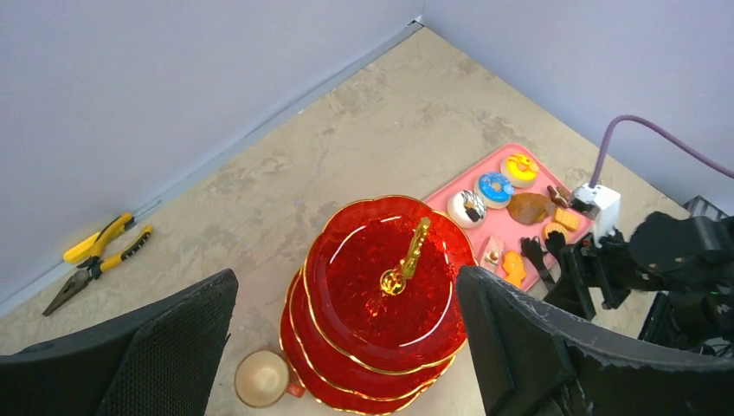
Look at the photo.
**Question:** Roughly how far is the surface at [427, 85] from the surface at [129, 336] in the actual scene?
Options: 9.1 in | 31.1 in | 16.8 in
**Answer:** 31.1 in

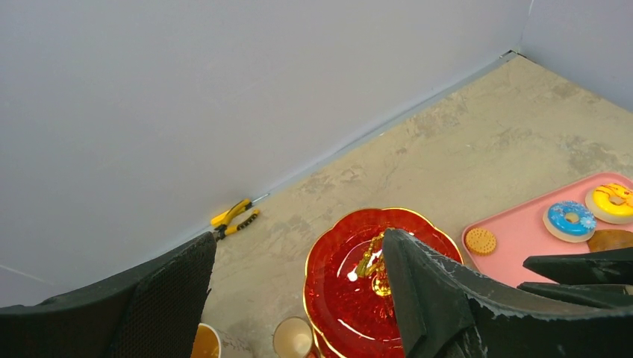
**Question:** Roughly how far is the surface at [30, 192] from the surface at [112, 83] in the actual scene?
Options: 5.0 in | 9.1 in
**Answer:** 9.1 in

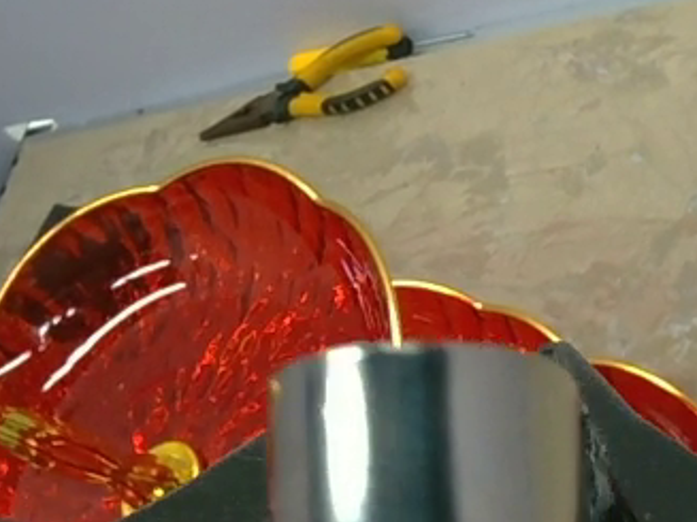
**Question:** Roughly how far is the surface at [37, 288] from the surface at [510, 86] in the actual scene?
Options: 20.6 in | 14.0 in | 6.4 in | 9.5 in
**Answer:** 14.0 in

